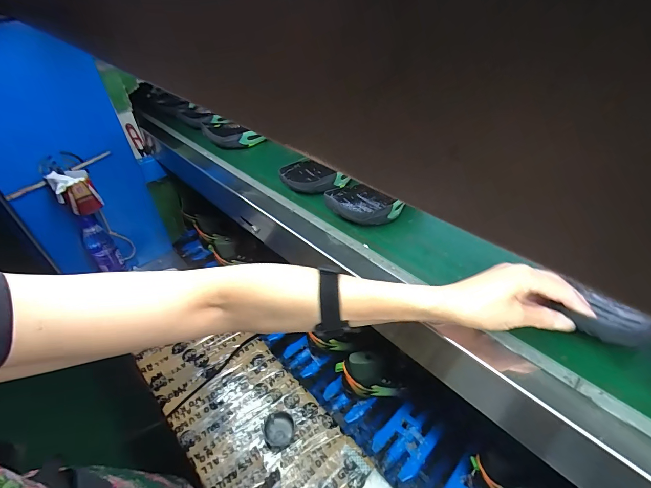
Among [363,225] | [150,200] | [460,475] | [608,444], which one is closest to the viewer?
[608,444]

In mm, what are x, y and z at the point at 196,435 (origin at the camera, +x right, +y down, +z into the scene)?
(-249, 370, 633)

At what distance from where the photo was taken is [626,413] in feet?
0.977

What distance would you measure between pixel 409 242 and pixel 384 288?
186 mm

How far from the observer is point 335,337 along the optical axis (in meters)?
0.744

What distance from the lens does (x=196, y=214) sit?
1.072 m

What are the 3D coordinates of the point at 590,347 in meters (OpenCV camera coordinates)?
(0.293, 0.114, 0.360)

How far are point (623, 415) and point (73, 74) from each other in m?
1.011

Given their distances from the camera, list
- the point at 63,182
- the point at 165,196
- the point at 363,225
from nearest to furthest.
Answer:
the point at 363,225 → the point at 63,182 → the point at 165,196

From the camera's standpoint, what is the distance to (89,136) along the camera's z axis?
0.775 m

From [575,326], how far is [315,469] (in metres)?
0.496

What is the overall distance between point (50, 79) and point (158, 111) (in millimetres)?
246

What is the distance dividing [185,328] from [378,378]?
1.546ft

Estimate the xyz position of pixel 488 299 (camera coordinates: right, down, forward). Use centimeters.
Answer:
(15.8, 5.4, 31.7)

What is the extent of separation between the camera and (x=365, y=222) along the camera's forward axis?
0.506 m

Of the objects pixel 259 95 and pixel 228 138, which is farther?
pixel 228 138

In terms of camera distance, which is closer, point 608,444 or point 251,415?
point 608,444

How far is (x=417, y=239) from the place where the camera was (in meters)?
0.499

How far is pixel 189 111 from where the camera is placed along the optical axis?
0.849 metres

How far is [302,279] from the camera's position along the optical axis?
33.5cm

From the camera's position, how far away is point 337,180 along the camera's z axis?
1.905ft

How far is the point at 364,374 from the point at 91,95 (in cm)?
83.8

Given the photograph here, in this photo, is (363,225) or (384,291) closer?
(384,291)
